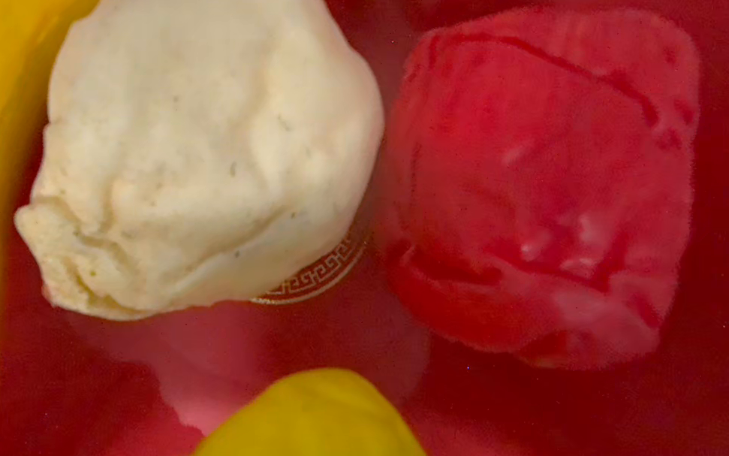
Pixel (534, 191) sits 9.1 cm from the camera.
The depth of pixel (33, 415) is 12.0 cm.
The direct distance between pixel (565, 432) and pixel (534, 191) works out to 7.7 cm.
Taking depth into account, pixel (67, 128) and pixel (212, 341) are 7.6 cm apart.
The distance from the camera to pixel (565, 432) comes out to 13.9 cm.
The camera is separated from pixel (212, 341) by 14.1 cm.
The estimated distance from pixel (546, 279) to pixel (438, 306) is 2.2 cm.
